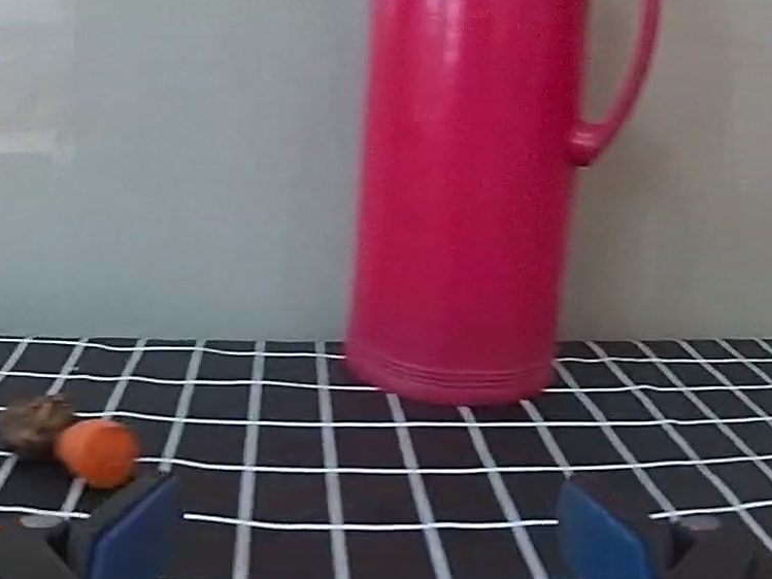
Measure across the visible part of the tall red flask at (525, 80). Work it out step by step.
True size ≈ 15.5 cm
Edges: (370, 67), (639, 90)
Size in pixels = sqrt((639 - 370)^2 + (90 - 67)^2) = 270 px
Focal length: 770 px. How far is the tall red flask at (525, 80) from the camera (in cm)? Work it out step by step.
Distance from the camera = focal length * true size / size in pixels = 770 * 15.5 / 270 = 44.2 cm
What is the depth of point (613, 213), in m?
0.556
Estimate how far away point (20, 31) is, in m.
0.463
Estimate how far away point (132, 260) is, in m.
0.518
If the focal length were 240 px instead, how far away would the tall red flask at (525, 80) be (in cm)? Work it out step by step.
Distance from the camera = focal length * true size / size in pixels = 240 * 15.5 / 270 = 13.8 cm
